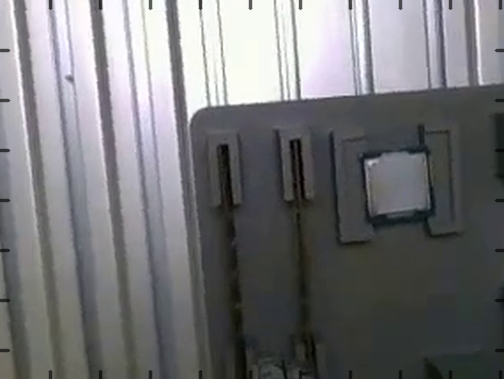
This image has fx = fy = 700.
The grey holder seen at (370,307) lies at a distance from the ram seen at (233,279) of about 75 millimeters.
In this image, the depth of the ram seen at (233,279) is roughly 371 millimeters.
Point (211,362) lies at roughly 377 millimeters from the camera.
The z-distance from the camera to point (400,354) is 380 millimeters.
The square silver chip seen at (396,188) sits 360 millimeters from the camera.
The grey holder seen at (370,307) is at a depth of 377 millimeters.
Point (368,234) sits 364 millimeters from the camera.
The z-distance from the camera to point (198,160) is 365 millimeters.
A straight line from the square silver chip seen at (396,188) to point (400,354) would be 92 millimeters long.
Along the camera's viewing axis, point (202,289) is 382 millimeters out.
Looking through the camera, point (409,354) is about 380 millimeters away.
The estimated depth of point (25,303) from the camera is 377 millimeters.
